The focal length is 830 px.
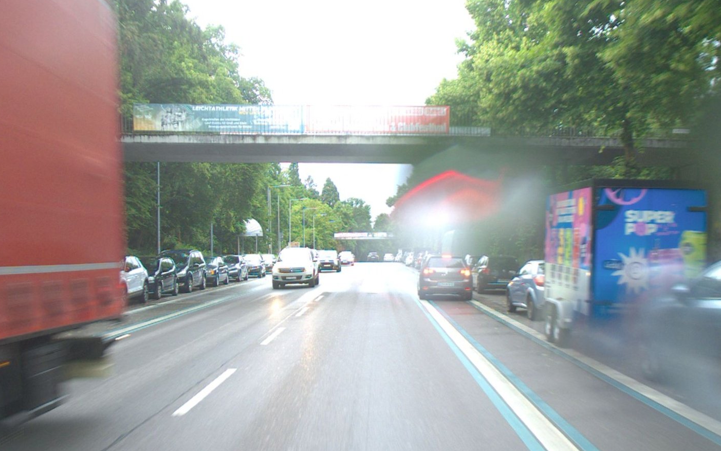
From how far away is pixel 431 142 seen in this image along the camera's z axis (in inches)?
1140

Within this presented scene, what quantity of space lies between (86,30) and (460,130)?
27226 mm

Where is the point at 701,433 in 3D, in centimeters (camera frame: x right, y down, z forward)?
(291, 169, 698)

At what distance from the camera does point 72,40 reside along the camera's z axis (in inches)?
279

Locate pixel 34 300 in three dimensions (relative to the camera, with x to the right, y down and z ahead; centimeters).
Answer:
(-232, 51, 595)

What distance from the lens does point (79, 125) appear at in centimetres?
708

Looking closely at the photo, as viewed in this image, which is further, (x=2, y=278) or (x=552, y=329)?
(x=552, y=329)

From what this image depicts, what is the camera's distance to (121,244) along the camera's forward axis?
807 cm

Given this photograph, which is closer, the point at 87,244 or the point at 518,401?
the point at 87,244

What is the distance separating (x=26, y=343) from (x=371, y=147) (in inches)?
937

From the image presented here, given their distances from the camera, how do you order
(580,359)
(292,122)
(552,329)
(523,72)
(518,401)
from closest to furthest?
(518,401) < (580,359) < (552,329) < (523,72) < (292,122)

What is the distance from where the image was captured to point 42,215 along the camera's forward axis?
20.4 feet

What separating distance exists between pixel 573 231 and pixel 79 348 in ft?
30.4

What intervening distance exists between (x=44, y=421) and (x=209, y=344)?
751 cm

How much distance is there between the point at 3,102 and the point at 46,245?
3.58 ft

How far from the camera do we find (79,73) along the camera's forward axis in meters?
7.18

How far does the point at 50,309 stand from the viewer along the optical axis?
6276 mm

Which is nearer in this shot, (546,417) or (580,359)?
(546,417)

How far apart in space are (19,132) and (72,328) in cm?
204

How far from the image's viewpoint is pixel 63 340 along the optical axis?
661cm

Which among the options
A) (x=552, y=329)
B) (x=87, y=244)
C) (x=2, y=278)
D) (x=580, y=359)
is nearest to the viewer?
(x=2, y=278)

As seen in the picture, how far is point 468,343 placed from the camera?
14019mm

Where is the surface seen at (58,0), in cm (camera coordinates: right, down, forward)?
(-241, -171, 675)
